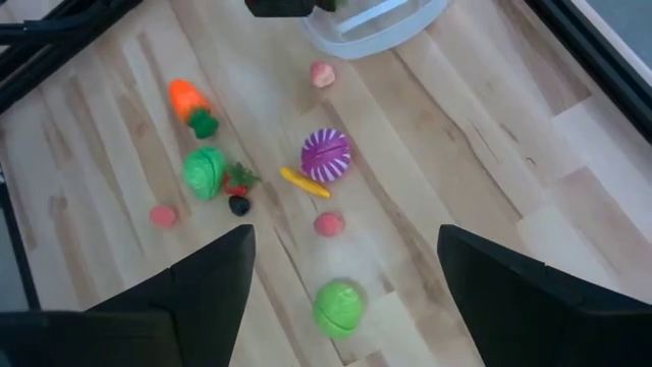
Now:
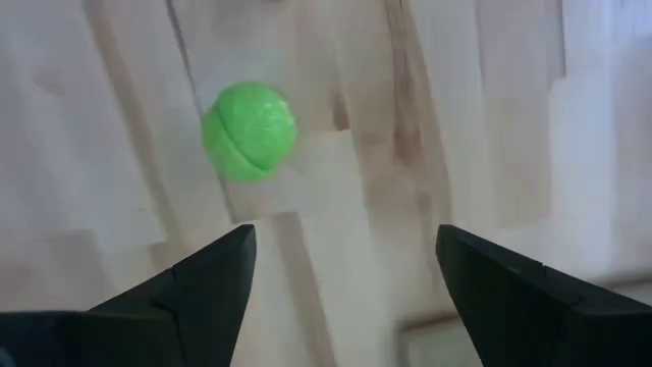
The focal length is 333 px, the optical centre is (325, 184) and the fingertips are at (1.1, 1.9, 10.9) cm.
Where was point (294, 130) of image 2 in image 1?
[359, 302]
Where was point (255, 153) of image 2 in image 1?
[340, 321]
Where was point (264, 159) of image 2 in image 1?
[347, 323]
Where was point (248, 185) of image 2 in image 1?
[343, 340]
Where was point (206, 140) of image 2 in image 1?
[315, 318]
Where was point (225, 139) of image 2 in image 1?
[323, 317]
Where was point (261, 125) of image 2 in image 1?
[340, 306]
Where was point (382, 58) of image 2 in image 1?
[399, 245]
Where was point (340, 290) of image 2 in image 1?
out of view
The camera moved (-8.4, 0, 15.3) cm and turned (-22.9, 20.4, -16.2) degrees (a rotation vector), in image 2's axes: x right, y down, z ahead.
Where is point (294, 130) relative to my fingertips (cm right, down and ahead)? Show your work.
In image 1: (359, 302)
Lens distortion: small
Without the rotation = (359, 302) rotated by (22.9, -20.4, 16.2) degrees = (225, 154)
Shift in x = 225 - 294 = -69 px
Pixels from centre = 225 - 325 = -100 px
Depth = (focal length * move right - pixels from centre * move ahead) / shift = (333 * (-8.4) - (-100) * 15.3) / (-69) = (-2797.2 - (-1530)) / (-69) = -1267.2 / (-69) = 18.4 cm
Right of the camera = (x - centre x) * depth / focal length = (294 - 325) * 18.4 / 333 = -1.7 cm
Down from the camera = (y - centre y) * depth / focal length = (130 - 184) * 18.4 / 333 = -3.0 cm
Offset = (right, down, depth) - fingertips = (-1.7, -3.0, 18.4) - (1.1, 1.9, 10.9) = (-2.8, -4.9, 7.5) cm
Is that point where the fingertips would close? no
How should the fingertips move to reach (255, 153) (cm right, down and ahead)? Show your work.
In image 1: (340, 321)
Lens distortion: small
Without the rotation = (340, 321) rotated by (22.9, -20.4, 16.2) degrees = (201, 167)
Shift in x = 201 - 255 = -54 px
Pixels from centre = 201 - 325 = -124 px
Depth = (focal length * move right - pixels from centre * move ahead) / shift = (333 * (-8.4) - (-124) * 15.3) / (-54) = (-2797.2 - (-1897.2)) / (-54) = -900 / (-54) = 16.7 cm
Right of the camera = (x - centre x) * depth / focal length = (255 - 325) * 16.7 / 333 = -3.5 cm
Down from the camera = (y - centre y) * depth / focal length = (153 - 184) * 16.7 / 333 = -1.6 cm
Offset = (right, down, depth) - fingertips = (-3.5, -1.6, 16.7) - (1.1, 1.9, 10.9) = (-4.6, -3.5, 5.8) cm
Is that point where the fingertips would close? no
